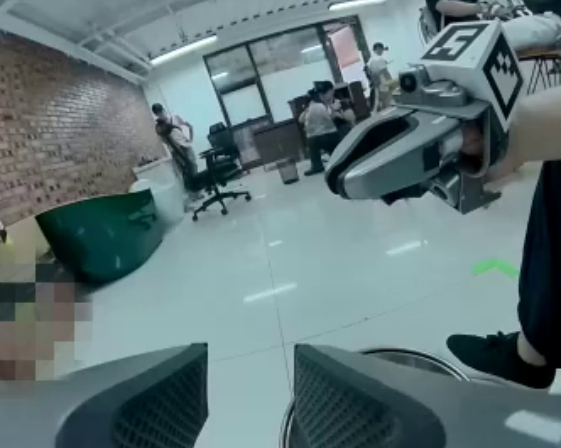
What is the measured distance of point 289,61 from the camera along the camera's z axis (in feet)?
15.238

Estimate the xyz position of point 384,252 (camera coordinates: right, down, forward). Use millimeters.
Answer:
(464, 127, 1113)

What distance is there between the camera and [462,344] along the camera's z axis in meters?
0.562

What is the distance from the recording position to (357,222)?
1.477 metres

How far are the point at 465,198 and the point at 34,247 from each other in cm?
174.7

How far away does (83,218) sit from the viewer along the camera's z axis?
1.364 metres

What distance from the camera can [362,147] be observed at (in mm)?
228

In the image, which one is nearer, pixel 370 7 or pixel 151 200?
pixel 151 200

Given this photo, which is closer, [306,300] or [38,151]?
[306,300]

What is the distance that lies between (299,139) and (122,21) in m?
3.116

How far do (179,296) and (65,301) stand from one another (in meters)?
0.724

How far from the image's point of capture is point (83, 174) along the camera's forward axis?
6.930 ft

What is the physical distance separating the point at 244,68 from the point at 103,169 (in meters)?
3.468

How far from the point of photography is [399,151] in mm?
180

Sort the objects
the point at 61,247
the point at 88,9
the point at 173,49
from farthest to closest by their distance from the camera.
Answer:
the point at 173,49 → the point at 88,9 → the point at 61,247

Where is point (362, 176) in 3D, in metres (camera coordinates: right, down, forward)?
(0.060, -0.034, 0.183)

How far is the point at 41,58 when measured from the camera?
5.539 ft

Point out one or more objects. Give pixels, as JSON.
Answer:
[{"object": "distant people", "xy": [320, 117]}, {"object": "wastebasket", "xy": [413, 357]}]
